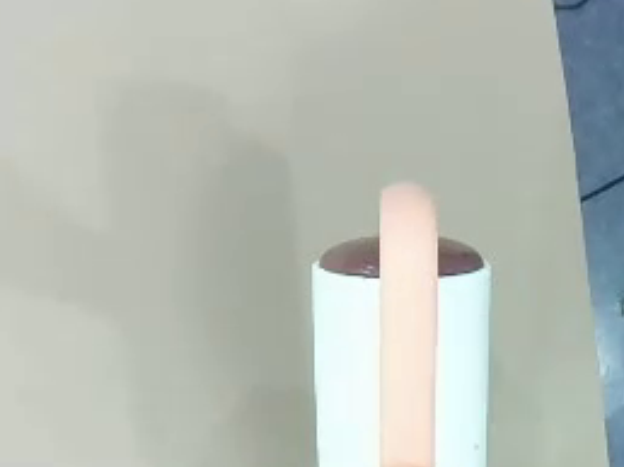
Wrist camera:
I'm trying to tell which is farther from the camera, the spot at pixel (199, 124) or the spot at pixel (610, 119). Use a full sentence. Seen from the camera, of the spot at pixel (199, 124) and the spot at pixel (610, 119) the further one is the spot at pixel (610, 119).
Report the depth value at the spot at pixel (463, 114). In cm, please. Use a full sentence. Looking through the camera, the spot at pixel (463, 114) is about 30.6 centimetres away.
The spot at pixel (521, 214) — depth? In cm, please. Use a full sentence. The photo places the spot at pixel (521, 214) at a depth of 30.8 centimetres.
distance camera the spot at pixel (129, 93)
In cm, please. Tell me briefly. The depth of the spot at pixel (129, 93) is 30.0 centimetres.
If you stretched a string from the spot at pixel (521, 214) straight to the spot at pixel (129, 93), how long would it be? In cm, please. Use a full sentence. Measured point to point, the spot at pixel (521, 214) and the spot at pixel (129, 93) are 14.5 centimetres apart.
